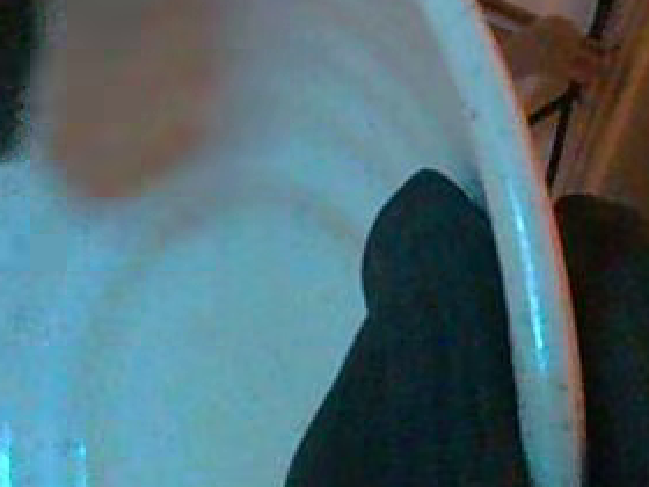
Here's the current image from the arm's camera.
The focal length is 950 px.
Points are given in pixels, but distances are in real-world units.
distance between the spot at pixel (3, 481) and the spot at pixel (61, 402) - 1.7 cm.
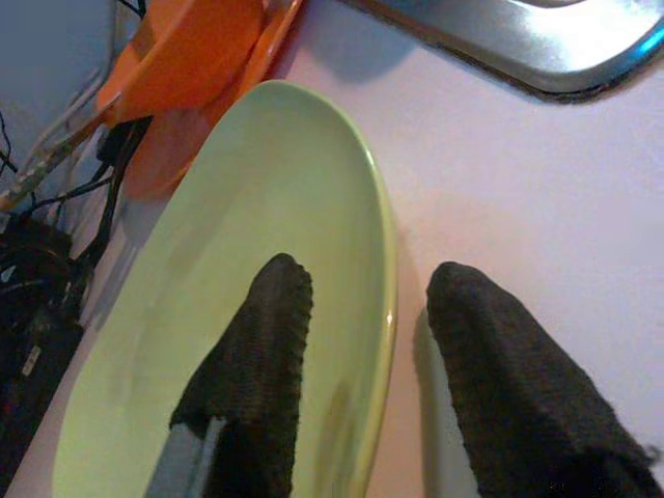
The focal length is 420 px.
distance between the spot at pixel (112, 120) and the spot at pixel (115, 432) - 17.6 cm.
